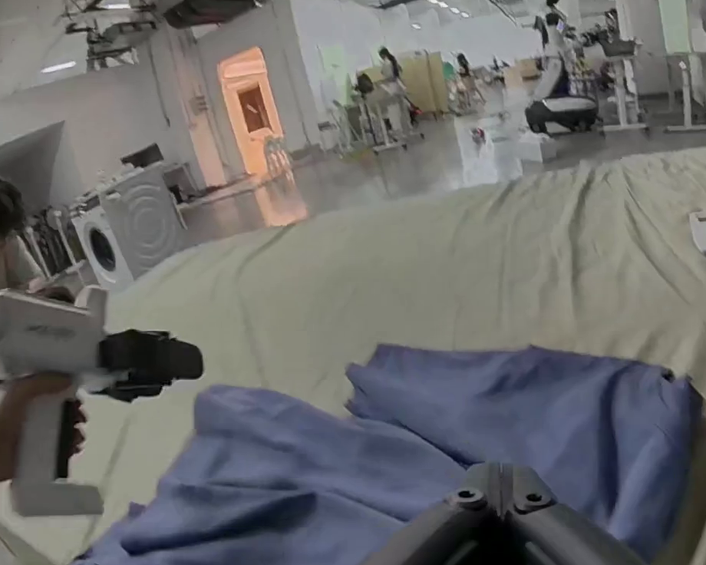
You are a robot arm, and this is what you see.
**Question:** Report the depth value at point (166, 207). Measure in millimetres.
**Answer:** About 3048 millimetres.

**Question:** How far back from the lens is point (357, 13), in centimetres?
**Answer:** About 685.0 centimetres.

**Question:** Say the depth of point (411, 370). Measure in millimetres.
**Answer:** About 502 millimetres.

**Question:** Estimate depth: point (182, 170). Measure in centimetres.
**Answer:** About 748.4 centimetres.

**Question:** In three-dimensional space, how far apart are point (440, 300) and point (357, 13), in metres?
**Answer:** About 7.802 metres.

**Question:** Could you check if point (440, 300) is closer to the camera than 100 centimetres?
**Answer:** Yep.

